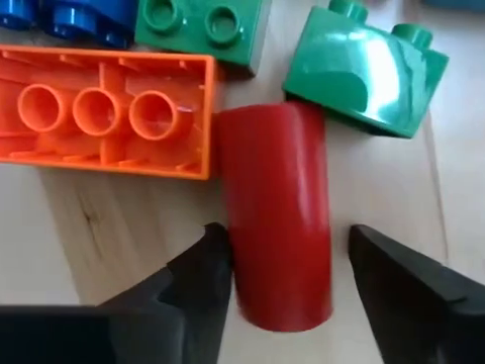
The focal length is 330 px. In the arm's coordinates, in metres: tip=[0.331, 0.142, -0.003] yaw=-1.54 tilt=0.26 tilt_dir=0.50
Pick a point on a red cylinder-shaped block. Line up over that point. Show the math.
Red cylinder-shaped block: at (275, 214)
Where the gripper would land: (293, 240)
Offset right in the picture ≈ -0.005 m
Offset up in the picture ≈ 0.014 m
Picture right, in the arm's axes = (cos(yaw), sin(yaw)) = (cos(-1.54), sin(-1.54)) = (0.031, -1.000)
Picture up, in the arm's axes = (-sin(yaw), cos(yaw)) = (1.000, 0.031)
Move = offset right × picture right + offset up × picture up = -0.005 × (0.031, -1.000) + 0.014 × (1.000, 0.031) = (0.014, 0.005) m
Target = tip + move = (0.331, 0.142) + (0.014, 0.005) = (0.345, 0.147) m
Length of the move = √(0.014² + 0.005²) = 0.015 m
Lined up already (within 0.02 m)? 0.015 < 0.02, so yes
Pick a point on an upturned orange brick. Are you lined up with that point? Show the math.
Upturned orange brick: at (95, 109)
Where the gripper would land: (293, 240)
Offset right in the picture ≈ -0.055 m
Offset up in the picture ≈ 0.042 m
Picture right, in the arm's axes = (cos(yaw), sin(yaw)) = (cos(-1.54), sin(-1.54)) = (0.031, -1.000)
Picture up, in the arm's axes = (-sin(yaw), cos(yaw)) = (1.000, 0.031)
Move = offset right × picture right + offset up × picture up = -0.055 × (0.031, -1.000) + 0.042 × (1.000, 0.031) = (0.040, 0.056) m
Target = tip + move = (0.331, 0.142) + (0.040, 0.056) = (0.371, 0.198) m
Length of the move = √(0.040² + 0.056²) = 0.069 m
Lined up (within 0.02 m)? 0.069 ≥ 0.02, so no
